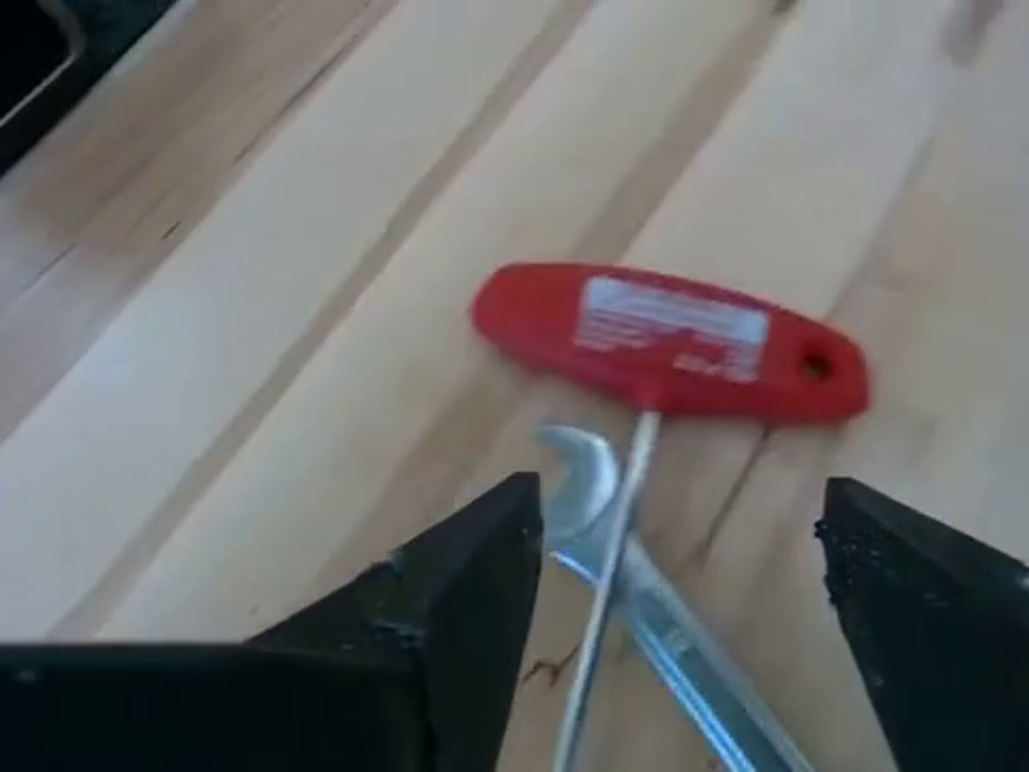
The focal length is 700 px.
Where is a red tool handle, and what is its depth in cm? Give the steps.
Pixel: (687, 346)
Endpoints: (475, 306), (866, 384)
Span in the image = sqrt((866 - 475)^2 + (384 - 306)^2) = 399 px
Real span: about 7.8 cm
Depth = focal length * real span / span in the image = 700 * 7.8 / 399 = 13.7 cm
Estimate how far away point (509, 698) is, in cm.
8.9
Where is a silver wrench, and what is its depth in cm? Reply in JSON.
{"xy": [710, 687], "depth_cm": 12.2}
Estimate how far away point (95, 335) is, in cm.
15.0
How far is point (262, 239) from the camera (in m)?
0.156
